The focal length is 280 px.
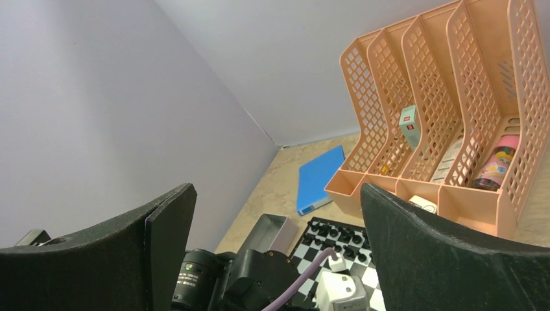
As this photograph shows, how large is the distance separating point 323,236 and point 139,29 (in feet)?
2.699

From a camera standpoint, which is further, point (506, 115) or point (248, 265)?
point (506, 115)

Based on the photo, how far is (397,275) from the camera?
0.103m

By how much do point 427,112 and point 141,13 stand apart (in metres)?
0.878

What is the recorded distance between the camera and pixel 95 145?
0.756m

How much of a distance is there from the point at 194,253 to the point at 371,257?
327mm

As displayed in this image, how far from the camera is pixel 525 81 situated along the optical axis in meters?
0.410

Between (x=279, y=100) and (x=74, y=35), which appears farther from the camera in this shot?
(x=279, y=100)

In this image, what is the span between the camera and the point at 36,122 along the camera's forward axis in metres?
0.680

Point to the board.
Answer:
[312,251]

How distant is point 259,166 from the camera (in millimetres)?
1113

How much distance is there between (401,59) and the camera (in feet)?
2.020

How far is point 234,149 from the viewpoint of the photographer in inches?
41.18

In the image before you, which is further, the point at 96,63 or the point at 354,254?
the point at 96,63

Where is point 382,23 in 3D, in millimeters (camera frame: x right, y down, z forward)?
(230, -308, 630)

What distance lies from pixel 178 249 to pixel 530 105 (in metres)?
0.543

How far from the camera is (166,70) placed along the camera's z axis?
91.0cm

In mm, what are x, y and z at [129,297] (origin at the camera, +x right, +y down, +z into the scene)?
(-46, 41, 84)
